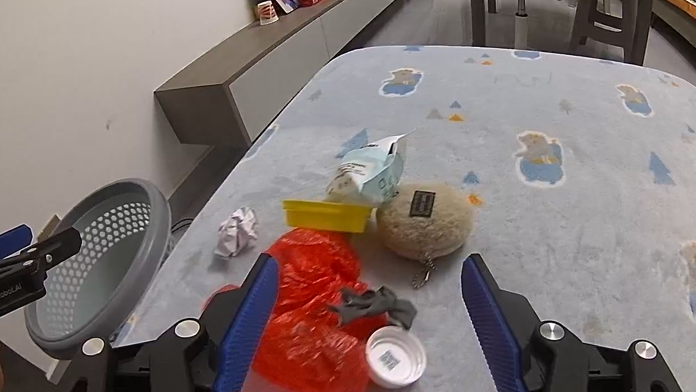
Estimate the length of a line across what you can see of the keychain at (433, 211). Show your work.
True span ≈ 6.7 cm
Opposite edges: (395, 253), (455, 189)
Span in pixels = √((455 − 395)² + (253 − 189)²) = 88 px
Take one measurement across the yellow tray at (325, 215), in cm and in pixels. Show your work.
True span ≈ 6.3 cm
Opposite edges: (284, 212), (368, 220)
Span in pixels = √((368 − 284)² + (220 − 212)²) = 84 px
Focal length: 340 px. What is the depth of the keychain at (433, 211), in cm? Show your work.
Distance = focal length × true span / span in pixels = 340 × 6.7 / 88 = 25.9 cm
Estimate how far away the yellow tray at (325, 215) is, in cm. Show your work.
Distance = focal length × true span / span in pixels = 340 × 6.3 / 84 = 25.5 cm
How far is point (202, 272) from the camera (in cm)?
28.5
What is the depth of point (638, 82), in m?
0.41
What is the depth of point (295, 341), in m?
0.16
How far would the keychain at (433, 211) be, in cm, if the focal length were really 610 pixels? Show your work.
Distance = focal length × true span / span in pixels = 610 × 6.7 / 88 = 46.4 cm
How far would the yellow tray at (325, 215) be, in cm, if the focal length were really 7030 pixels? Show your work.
Distance = focal length × true span / span in pixels = 7030 × 6.3 / 84 = 527.2 cm
